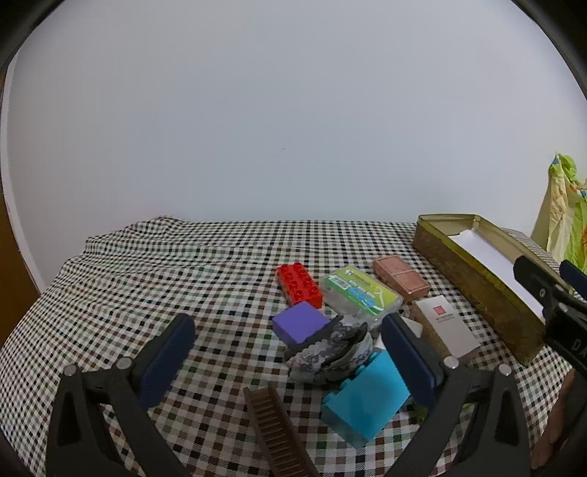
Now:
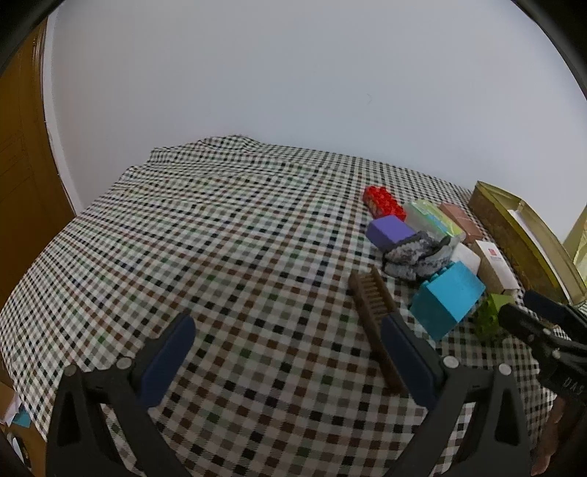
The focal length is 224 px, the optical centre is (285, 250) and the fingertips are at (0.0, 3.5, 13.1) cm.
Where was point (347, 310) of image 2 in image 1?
[244, 428]
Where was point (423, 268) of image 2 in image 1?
[331, 373]
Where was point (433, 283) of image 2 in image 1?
[339, 396]
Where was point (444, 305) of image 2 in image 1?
[350, 426]
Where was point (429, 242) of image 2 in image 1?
[343, 333]
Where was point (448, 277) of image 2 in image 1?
[364, 382]
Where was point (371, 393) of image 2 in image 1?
out of view
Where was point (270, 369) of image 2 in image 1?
out of view
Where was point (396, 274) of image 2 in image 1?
[302, 380]
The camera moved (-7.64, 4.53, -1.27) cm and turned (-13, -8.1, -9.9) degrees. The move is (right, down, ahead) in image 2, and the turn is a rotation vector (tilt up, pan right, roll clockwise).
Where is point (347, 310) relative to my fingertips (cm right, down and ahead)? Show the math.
Same point in image 1: (244, 428)
Lens distortion: too large to triangulate
Depth ≈ 16.3 cm
Right of the camera ≈ 4.7 cm
Down from the camera ≈ 4.6 cm
Offset = (right, down, depth) − fingertips = (4.7, 4.6, 16.3) − (0.0, 3.5, 13.1) = (4.7, 1.1, 3.2) cm
Between the fingers? no
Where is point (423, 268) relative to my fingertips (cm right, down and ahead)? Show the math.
Same point in image 1: (331, 373)
Lens distortion: too large to triangulate
Depth ≈ 16.2 cm
Right of the camera ≈ 11.5 cm
Down from the camera ≈ 1.5 cm
Offset = (right, down, depth) − fingertips = (11.5, 1.5, 16.2) − (0.0, 3.5, 13.1) = (11.5, -2.0, 3.1) cm
Between the fingers? no
